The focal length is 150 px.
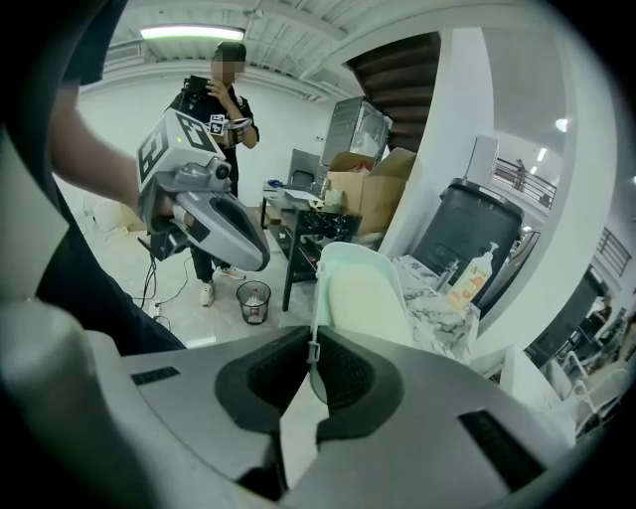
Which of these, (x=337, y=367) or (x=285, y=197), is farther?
(x=285, y=197)

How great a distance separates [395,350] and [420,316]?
74.0cm

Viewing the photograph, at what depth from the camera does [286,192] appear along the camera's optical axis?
115.3 cm

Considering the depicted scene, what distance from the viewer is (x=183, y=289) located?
1.04m

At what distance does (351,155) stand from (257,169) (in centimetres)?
223.6

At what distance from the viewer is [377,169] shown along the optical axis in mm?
858

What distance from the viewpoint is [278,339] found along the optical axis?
80 millimetres

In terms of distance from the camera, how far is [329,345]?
92 mm

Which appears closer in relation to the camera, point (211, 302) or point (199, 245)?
point (199, 245)

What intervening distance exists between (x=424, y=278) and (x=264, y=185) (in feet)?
5.16

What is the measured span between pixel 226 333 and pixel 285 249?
0.85 m

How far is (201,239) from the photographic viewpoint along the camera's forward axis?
0.396 ft

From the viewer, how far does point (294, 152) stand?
273.1 cm

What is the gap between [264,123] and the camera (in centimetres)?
227.7

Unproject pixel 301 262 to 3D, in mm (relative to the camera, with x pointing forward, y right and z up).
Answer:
(1231, -134, -82)

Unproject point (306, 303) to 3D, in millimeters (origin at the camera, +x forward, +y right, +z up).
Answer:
(1320, -102, -459)

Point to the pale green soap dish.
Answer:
(363, 299)

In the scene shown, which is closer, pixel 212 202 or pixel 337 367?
pixel 337 367
